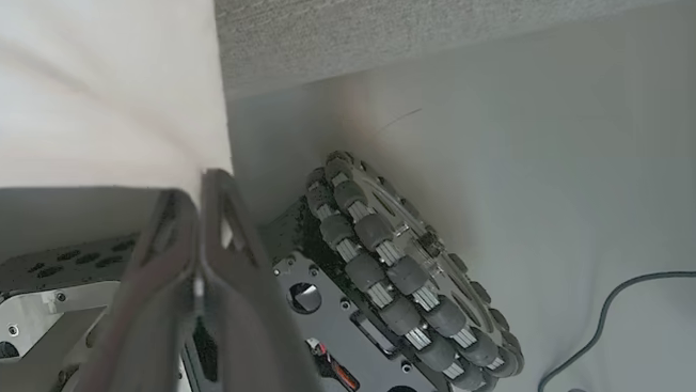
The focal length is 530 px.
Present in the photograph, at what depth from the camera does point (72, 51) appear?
0.15m

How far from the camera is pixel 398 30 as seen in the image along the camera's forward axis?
17.4 centimetres

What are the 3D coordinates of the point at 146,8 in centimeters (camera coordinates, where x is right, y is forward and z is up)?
(-6.0, 14.8, 5.7)

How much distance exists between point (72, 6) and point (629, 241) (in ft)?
1.45

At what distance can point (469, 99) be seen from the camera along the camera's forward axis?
0.47 meters

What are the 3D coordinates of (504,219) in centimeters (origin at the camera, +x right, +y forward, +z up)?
(12.0, 45.8, -1.8)

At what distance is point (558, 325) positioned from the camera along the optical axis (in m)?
0.47

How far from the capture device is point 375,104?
446mm

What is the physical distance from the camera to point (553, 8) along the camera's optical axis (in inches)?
6.94

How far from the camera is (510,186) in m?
0.45

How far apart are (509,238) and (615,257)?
7.8 cm

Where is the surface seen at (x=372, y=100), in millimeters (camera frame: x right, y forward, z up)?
(19, 445, 79)

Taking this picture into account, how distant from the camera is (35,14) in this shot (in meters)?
0.14

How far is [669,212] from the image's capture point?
470 mm
